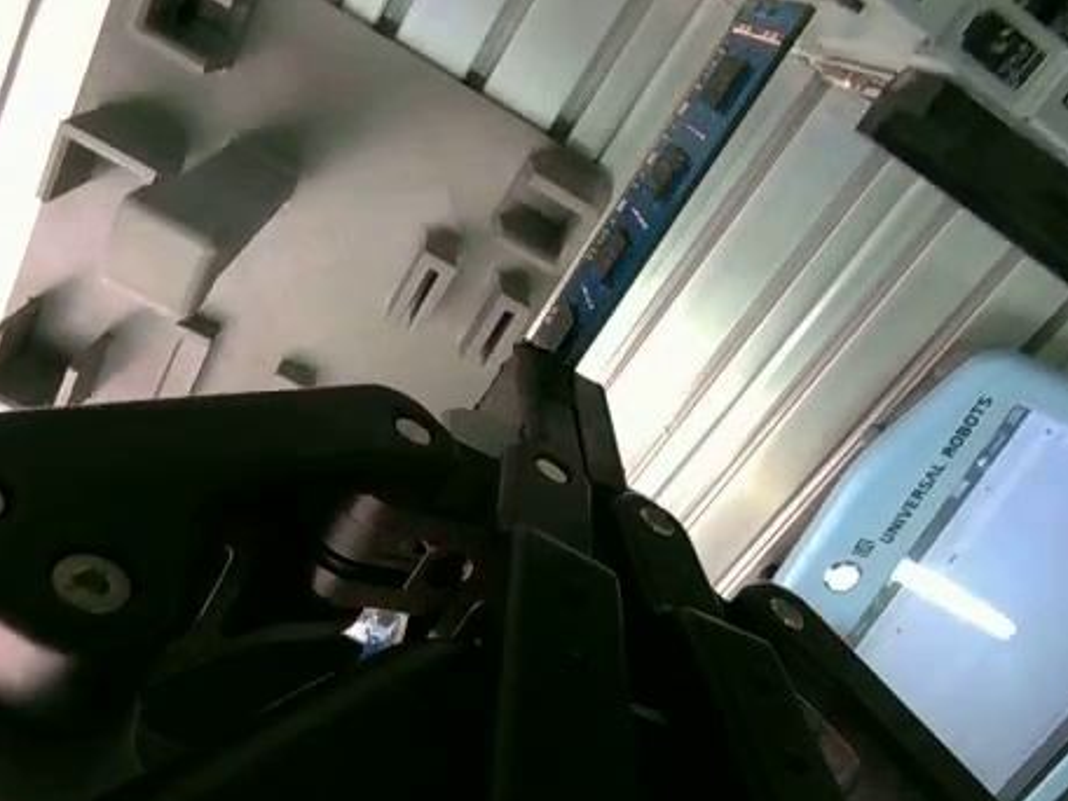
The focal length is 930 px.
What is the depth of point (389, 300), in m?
0.407
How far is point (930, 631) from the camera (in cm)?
46.2
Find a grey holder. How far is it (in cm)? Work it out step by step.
Location: (139, 139)
Endpoints: (51, 156), (185, 134)
Apparent size = √((185 − 51)² + (156 − 134)²) = 136 px
Real size ≈ 5.4 cm
Depth = focal length × real size / apparent size = 930 × 5.4 / 136 = 36.9 cm
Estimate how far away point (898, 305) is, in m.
0.412
